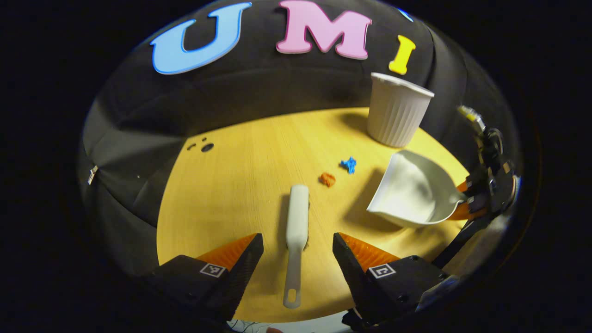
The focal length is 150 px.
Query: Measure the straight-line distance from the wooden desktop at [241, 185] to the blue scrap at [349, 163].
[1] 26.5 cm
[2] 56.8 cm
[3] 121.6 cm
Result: [1] 26.5 cm
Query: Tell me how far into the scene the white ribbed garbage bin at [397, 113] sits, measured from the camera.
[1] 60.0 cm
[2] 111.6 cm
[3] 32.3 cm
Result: [3] 32.3 cm
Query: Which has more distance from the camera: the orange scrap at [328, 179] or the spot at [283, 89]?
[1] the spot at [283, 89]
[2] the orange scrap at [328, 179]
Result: [1] the spot at [283, 89]
